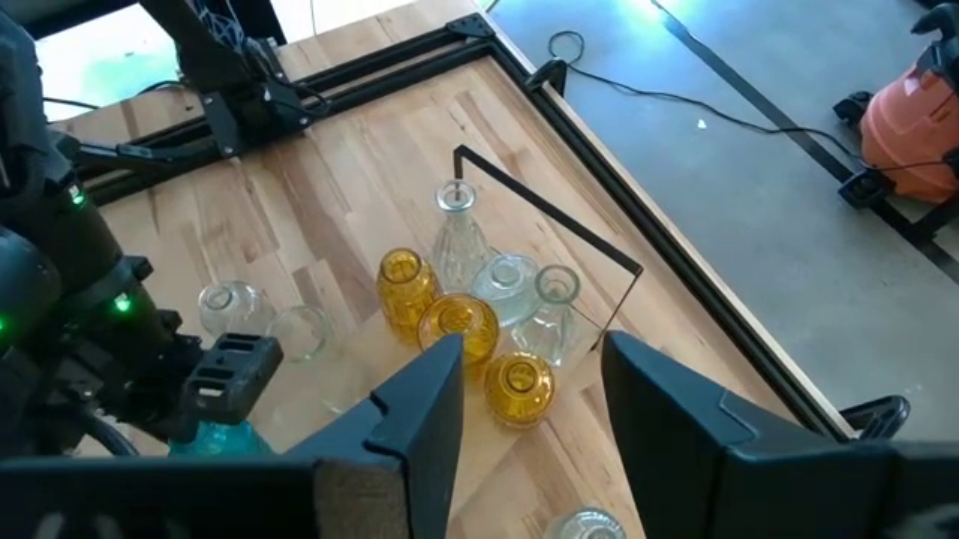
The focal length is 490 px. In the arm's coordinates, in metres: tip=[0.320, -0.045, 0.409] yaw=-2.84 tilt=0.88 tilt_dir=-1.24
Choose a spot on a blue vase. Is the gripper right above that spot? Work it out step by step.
Blue vase: at (221, 439)
Spot straight below the gripper: (514, 503)
Gap right in the image ≈ -0.212 m
Gap up in the image ≈ 0.027 m
Image right, in the arm's axes = (cos(yaw), sin(yaw)) = (cos(-2.84), sin(-2.84)) = (-0.955, -0.297)
Image up, in the arm's axes = (-sin(yaw), cos(yaw)) = (0.297, -0.955)
Move = gap right × image right + gap up × image up = -0.212 × (-0.955, -0.297) + 0.027 × (0.297, -0.955) = (0.210, 0.037) m
New position = tip + move = (0.320, -0.045) + (0.210, 0.037) = (0.530, -0.008) m
Distance to move = √(0.210² + 0.037²) = 0.213 m
Lined up (within 0.02 m)? 0.213 ≥ 0.02, so no
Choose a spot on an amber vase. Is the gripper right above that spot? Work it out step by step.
Amber vase: at (408, 285)
Spot straight below the gripper: (514, 503)
Gap right in the image ≈ -0.091 m
Gap up in the image ≈ 0.161 m
Image right, in the arm's axes = (cos(yaw), sin(yaw)) = (cos(-2.84), sin(-2.84)) = (-0.955, -0.297)
Image up, in the arm's axes = (-sin(yaw), cos(yaw)) = (0.297, -0.955)
Move = gap right × image right + gap up × image up = -0.091 × (-0.955, -0.297) + 0.161 × (0.297, -0.955) = (0.135, -0.127) m
New position = tip + move = (0.320, -0.045) + (0.135, -0.127) = (0.455, -0.172) m
Distance to move = √(0.135² + (-0.127)²) = 0.185 m
Lined up (within 0.02 m)? 0.185 ≥ 0.02, so no
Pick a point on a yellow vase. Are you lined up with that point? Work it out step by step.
Yellow vase: at (520, 381)
Spot straight below the gripper: (514, 503)
Gap right in the image ≈ 0.005 m
Gap up in the image ≈ 0.079 m
Image right, in the arm's axes = (cos(yaw), sin(yaw)) = (cos(-2.84), sin(-2.84)) = (-0.955, -0.297)
Image up, in the arm's axes = (-sin(yaw), cos(yaw)) = (0.297, -0.955)
Move = gap right × image right + gap up × image up = 0.005 × (-0.955, -0.297) + 0.079 × (0.297, -0.955) = (0.019, -0.077) m
New position = tip + move = (0.320, -0.045) + (0.019, -0.077) = (0.339, -0.122) m
Distance to move = √(0.019² + (-0.077)²) = 0.079 m
Lined up (within 0.02 m)? 0.079 ≥ 0.02, so no
